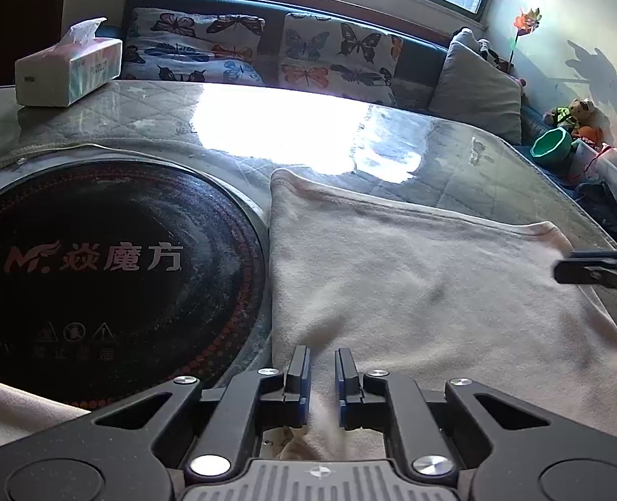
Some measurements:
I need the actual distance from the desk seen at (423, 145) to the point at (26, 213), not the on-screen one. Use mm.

425 millimetres

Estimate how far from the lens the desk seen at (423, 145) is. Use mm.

452 millimetres

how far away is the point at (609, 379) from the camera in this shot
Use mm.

193 millimetres

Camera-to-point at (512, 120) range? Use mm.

1865 millimetres

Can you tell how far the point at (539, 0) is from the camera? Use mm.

1855 millimetres

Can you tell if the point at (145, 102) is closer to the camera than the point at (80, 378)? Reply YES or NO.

NO

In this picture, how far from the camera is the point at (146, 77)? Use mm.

1248 millimetres

